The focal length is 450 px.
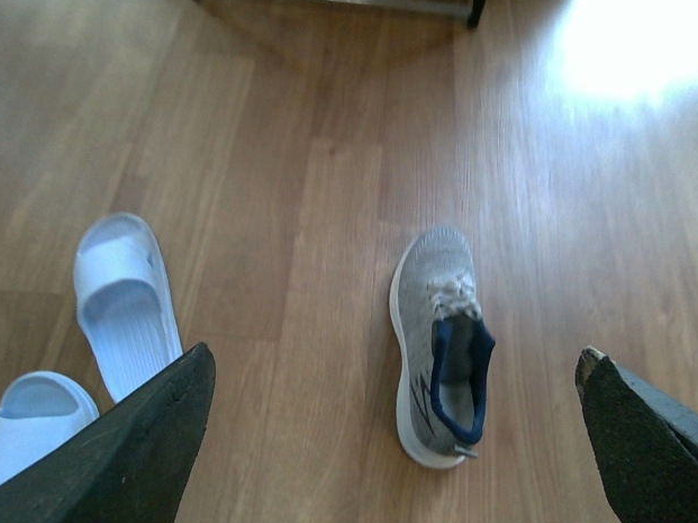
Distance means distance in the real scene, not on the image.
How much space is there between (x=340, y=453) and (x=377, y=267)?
21.6 centimetres

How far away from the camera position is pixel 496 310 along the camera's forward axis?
1.721 feet

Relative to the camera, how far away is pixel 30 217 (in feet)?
1.89

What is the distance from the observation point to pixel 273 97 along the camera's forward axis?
0.66 metres

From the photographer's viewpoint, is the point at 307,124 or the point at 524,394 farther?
the point at 307,124

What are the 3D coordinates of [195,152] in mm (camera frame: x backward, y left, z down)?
(-622, 213, -151)

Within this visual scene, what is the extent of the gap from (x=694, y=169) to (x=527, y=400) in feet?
1.42

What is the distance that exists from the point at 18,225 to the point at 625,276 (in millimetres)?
770

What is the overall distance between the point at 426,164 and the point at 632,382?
0.56m

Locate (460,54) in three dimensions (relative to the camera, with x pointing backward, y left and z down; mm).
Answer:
(-706, -176, -327)

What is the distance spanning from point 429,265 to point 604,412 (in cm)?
40.5

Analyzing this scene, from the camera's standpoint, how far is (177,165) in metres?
0.61

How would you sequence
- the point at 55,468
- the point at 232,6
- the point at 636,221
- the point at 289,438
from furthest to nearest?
1. the point at 232,6
2. the point at 636,221
3. the point at 289,438
4. the point at 55,468

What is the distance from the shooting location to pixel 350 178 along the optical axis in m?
0.60

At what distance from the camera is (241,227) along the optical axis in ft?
1.88

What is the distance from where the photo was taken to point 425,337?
1.429 feet

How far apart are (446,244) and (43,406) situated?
1.536 feet

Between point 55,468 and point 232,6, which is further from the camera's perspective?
point 232,6

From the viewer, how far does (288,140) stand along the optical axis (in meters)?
0.63

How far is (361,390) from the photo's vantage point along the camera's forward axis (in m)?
0.49

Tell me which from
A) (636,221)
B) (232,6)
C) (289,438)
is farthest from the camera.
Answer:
(232,6)

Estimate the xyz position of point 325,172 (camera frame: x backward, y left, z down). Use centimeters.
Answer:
(-61.1, 3.2, -12.1)
